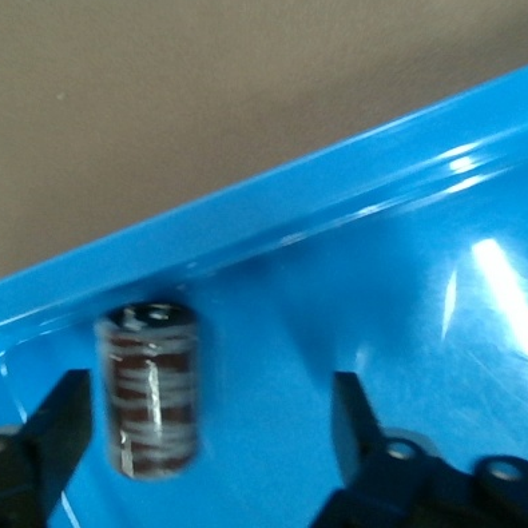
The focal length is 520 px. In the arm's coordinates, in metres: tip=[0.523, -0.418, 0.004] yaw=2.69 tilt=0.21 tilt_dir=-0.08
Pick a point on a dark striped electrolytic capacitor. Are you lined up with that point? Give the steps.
Dark striped electrolytic capacitor: at (153, 388)
Spot straight below the gripper: (217, 395)
Gap right in the image ≈ -0.013 m
Gap up in the image ≈ 0.014 m
Image right, in the arm's axes = (cos(yaw), sin(yaw)) = (cos(2.69), sin(2.69)) = (-0.900, 0.436)
Image up, in the arm's axes = (-sin(yaw), cos(yaw)) = (-0.436, -0.900)
Move = gap right · image right + gap up · image up = -0.013 · (-0.900, 0.436) + 0.014 · (-0.436, -0.900) = (0.006, -0.018) m
New position = tip + move = (0.523, -0.418) + (0.006, -0.018) = (0.529, -0.436) m
Length of the move = √(0.006² + (-0.018)²) = 0.019 m
Lined up (within 0.02 m)? 0.019 < 0.02, so yes
